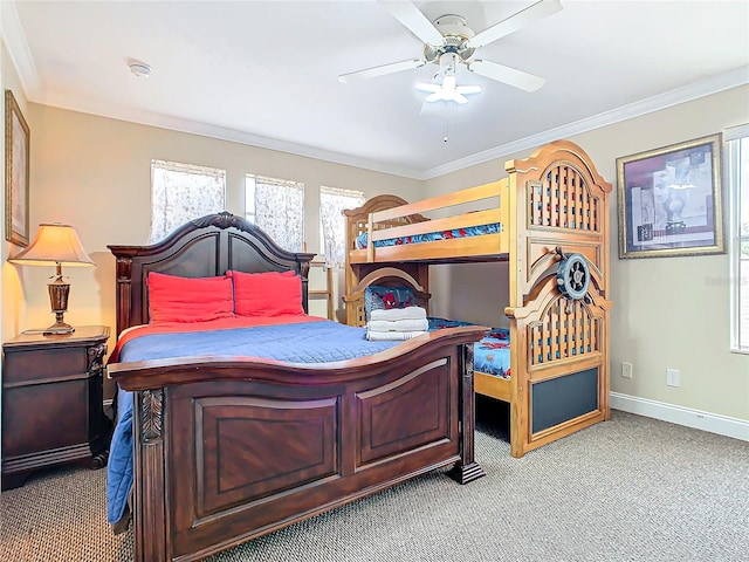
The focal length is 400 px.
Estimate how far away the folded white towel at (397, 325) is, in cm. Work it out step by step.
Endpoints: (366, 326), (428, 324)
Actual size ≈ 34.4 cm
Apparent size = sqrt((428 - 366)^2 + (326 - 324)^2) = 62 px
Depth = focal length * actual size / apparent size = 400 * 34.4 / 62 = 221.9 cm
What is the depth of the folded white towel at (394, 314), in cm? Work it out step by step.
Endpoints: (370, 315), (426, 312)
Actual size ≈ 31.9 cm
Apparent size = sqrt((426 - 370)^2 + (315 - 312)^2) = 56 px
Depth = focal length * actual size / apparent size = 400 * 31.9 / 56 = 227.9 cm
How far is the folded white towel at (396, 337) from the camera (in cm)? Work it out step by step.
Endpoints: (365, 335), (425, 334)
Actual size ≈ 32.3 cm
Apparent size = sqrt((425 - 365)^2 + (335 - 334)^2) = 60 px
Depth = focal length * actual size / apparent size = 400 * 32.3 / 60 = 215.3 cm
